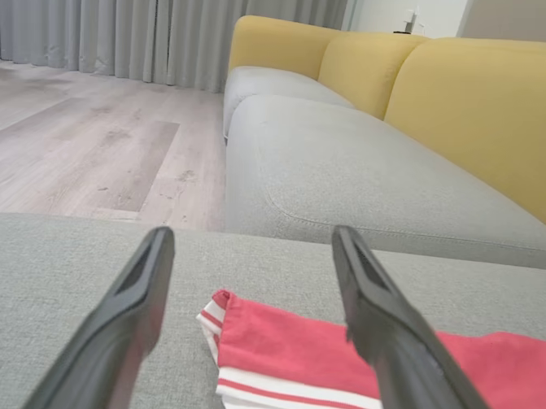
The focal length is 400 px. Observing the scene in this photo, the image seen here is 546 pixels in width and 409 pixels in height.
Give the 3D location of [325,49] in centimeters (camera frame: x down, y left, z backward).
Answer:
(-103.5, -34.2, -266.9)

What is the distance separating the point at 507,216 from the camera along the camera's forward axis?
713mm

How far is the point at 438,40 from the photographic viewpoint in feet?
4.690

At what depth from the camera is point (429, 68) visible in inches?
53.71

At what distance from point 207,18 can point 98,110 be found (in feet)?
5.048

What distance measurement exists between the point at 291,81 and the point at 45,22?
2.418m

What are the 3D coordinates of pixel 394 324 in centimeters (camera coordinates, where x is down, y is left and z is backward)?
(2.2, -2.2, -7.3)

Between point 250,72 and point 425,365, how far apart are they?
91.12 inches

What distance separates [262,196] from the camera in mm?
669

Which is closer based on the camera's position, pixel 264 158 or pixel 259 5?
pixel 264 158

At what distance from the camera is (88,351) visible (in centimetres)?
6.4

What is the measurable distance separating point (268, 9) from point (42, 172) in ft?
8.676

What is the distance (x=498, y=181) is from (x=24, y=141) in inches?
66.95

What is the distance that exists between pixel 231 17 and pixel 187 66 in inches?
21.73

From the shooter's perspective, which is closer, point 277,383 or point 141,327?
point 141,327

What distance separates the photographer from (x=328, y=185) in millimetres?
671

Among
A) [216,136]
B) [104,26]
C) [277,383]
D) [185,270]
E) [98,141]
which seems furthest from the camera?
[104,26]

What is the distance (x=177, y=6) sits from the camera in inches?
127.83

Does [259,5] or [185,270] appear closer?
[185,270]

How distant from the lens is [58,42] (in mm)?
3209

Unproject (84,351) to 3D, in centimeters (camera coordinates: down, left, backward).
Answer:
(2.5, 3.2, -6.4)

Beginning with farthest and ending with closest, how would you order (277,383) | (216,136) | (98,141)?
(216,136) > (98,141) > (277,383)

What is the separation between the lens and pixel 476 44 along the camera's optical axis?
3.966 ft
